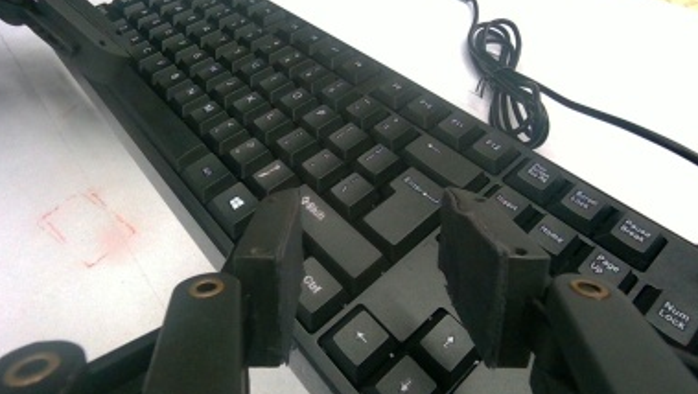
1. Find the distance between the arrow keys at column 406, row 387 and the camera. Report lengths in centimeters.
Approximately 11.5 cm
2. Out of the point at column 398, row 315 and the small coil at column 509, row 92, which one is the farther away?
The small coil at column 509, row 92
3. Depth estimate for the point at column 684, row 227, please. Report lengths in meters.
Approximately 0.174 m
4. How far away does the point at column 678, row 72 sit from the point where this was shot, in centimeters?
Approximately 24.8 cm
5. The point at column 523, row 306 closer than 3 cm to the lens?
No
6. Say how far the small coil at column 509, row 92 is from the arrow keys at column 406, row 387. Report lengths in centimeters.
Approximately 16.5 cm
